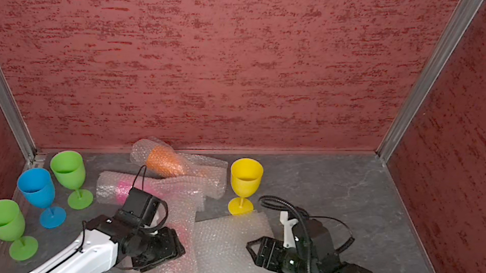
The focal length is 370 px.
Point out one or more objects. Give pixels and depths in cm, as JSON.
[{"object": "blue glass in bubble wrap", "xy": [38, 184], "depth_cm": 97.4}, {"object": "dark green glass in wrap", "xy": [68, 167], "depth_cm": 102.8}, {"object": "orange glass in bubble wrap", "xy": [155, 156], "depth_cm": 111.0}]
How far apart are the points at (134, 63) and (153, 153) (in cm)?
26.0
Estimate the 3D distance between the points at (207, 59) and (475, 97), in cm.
65.2
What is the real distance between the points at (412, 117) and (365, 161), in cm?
18.5
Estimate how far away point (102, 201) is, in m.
1.057
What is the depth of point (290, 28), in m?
0.925
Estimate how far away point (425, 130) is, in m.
1.062
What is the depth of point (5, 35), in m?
0.953
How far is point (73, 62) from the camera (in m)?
1.009
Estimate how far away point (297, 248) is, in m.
0.699
